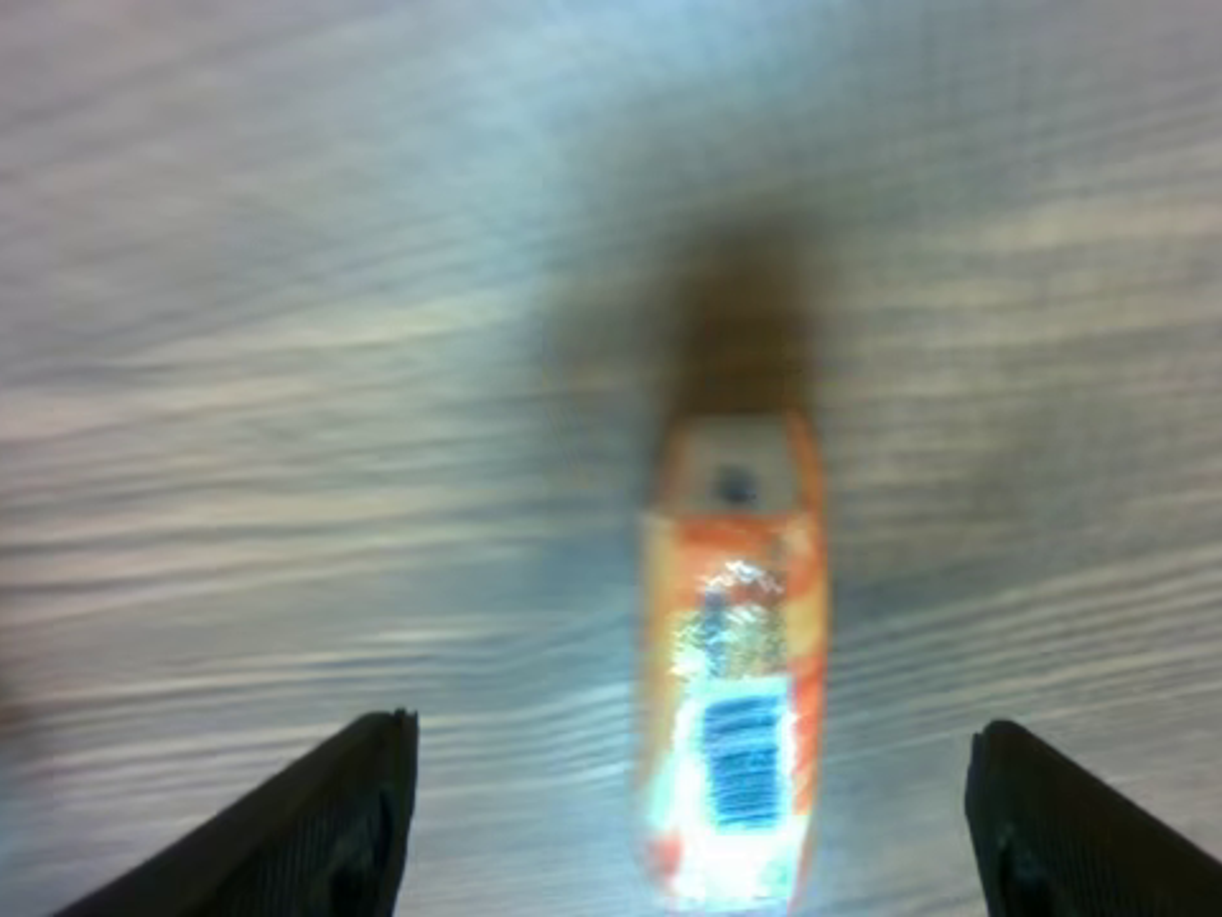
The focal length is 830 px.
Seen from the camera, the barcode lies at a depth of 5 in.
